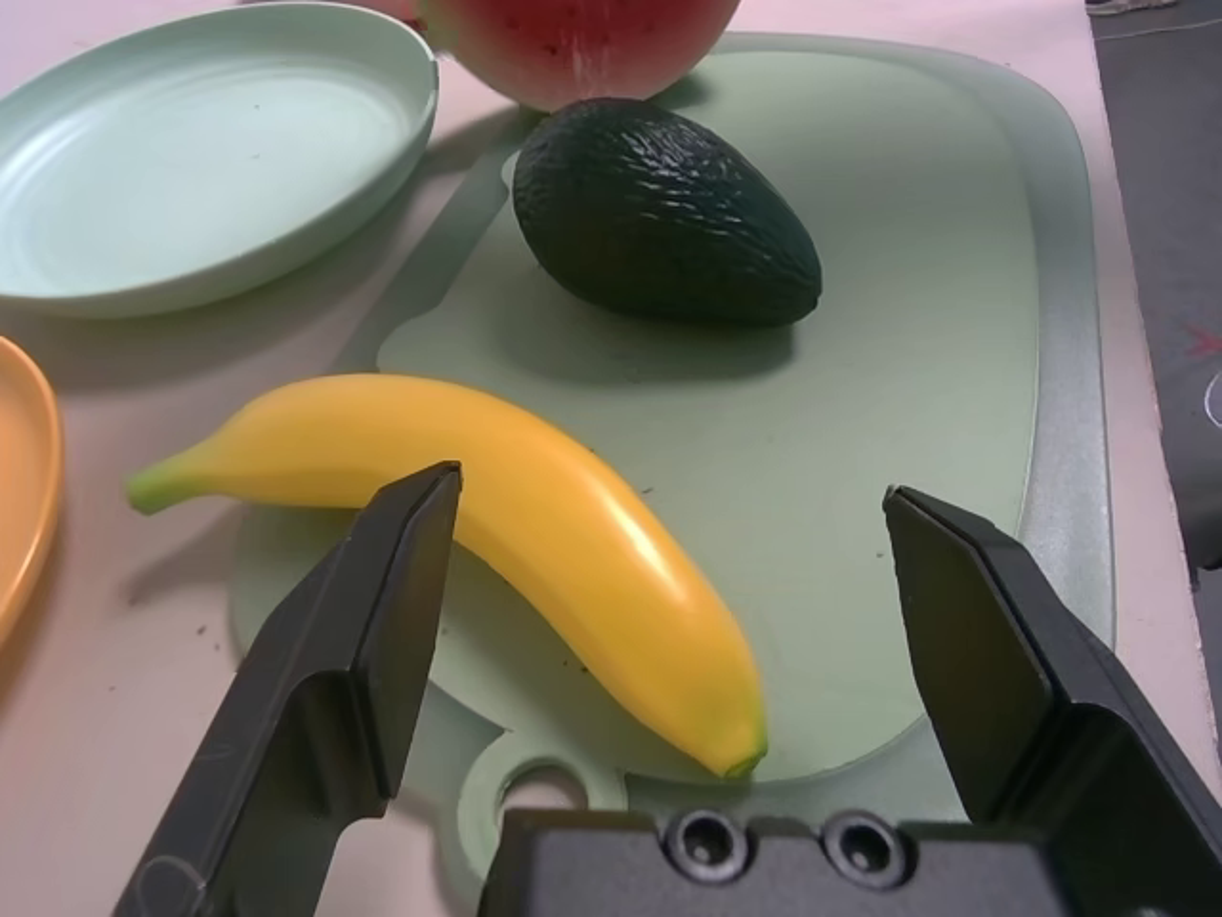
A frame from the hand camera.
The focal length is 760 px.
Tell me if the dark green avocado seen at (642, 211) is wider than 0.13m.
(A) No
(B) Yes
A
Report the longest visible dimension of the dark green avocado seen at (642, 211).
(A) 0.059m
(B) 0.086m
B
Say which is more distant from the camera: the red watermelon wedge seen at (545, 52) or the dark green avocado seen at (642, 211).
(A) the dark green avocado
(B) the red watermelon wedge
B
